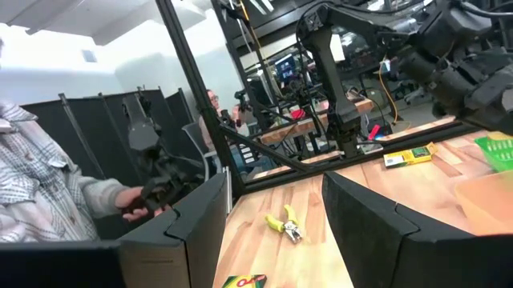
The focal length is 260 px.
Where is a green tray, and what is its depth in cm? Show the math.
Location: (498, 148)
Opposite edges: (493, 140), (493, 168)
Span in pixels = 168 - 140 = 28 px
Physical span ~ 5.0 cm
Distance = focal length * physical span / span in pixels = 260 * 5.0 / 28 = 46.4 cm
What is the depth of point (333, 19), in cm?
57.9
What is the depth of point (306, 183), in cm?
72.8
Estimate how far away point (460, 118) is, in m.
0.450
